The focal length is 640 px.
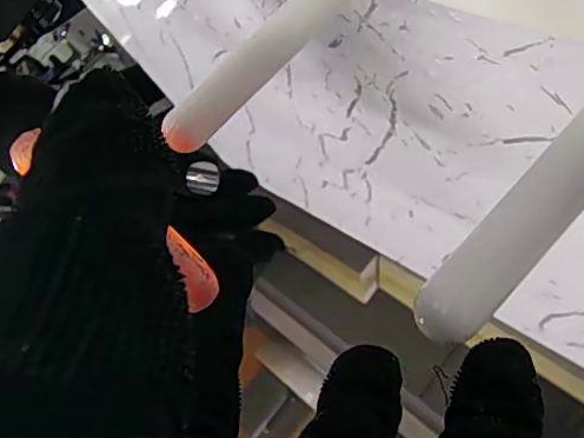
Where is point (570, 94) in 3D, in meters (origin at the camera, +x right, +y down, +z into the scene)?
(0.103, -0.046, 0.234)

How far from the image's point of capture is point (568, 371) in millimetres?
683

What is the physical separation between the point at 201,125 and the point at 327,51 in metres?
0.242

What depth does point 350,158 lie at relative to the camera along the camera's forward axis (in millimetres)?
486

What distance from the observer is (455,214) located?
41.8 cm

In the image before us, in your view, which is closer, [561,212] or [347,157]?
[561,212]

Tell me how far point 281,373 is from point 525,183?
82.3cm

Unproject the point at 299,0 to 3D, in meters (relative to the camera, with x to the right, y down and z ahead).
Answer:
(0.002, -0.048, 0.141)

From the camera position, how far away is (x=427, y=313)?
0.307 feet

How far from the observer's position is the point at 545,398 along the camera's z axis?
69.0cm

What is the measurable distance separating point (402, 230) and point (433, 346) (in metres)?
0.316

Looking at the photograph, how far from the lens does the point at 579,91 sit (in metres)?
0.230

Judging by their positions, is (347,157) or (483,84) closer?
(483,84)

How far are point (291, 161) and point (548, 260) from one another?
312 mm

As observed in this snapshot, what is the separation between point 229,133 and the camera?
29.17 inches

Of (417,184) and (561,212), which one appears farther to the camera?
(417,184)

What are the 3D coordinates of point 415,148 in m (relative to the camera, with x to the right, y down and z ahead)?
(0.074, -0.042, 0.382)

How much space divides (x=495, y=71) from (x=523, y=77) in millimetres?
14

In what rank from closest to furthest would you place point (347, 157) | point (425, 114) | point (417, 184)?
point (425, 114), point (417, 184), point (347, 157)

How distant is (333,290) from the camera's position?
923mm

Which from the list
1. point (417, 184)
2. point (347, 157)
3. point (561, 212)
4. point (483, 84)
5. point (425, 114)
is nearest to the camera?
point (561, 212)

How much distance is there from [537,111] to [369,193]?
0.265 meters

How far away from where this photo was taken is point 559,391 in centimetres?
68.3
